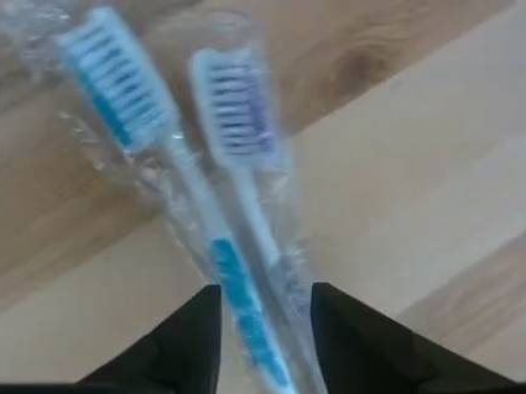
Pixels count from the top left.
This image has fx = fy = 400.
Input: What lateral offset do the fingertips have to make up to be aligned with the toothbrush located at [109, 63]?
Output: 37 millimeters left
